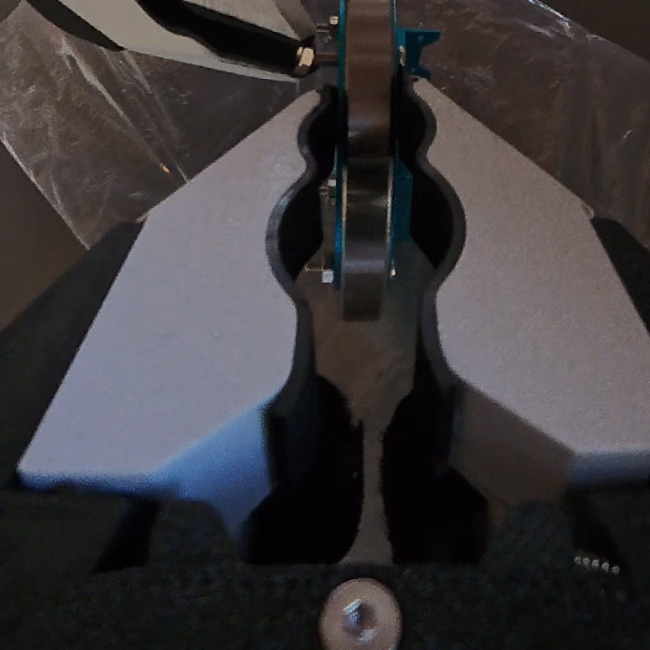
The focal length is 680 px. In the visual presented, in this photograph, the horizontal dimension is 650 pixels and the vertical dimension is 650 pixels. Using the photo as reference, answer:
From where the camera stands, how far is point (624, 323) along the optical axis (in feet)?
0.259

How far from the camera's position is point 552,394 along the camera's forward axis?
0.073m

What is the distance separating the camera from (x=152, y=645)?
0.057 meters

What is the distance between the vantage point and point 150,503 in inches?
2.77

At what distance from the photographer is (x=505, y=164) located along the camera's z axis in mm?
102

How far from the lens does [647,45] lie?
20.7cm

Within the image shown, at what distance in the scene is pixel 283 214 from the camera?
96 mm

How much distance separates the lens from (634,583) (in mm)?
58

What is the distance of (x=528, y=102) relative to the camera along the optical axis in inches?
8.37
